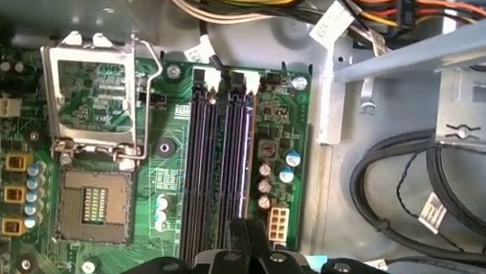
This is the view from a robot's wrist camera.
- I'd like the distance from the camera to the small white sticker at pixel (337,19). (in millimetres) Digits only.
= 187
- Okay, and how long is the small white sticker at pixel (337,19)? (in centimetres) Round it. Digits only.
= 2
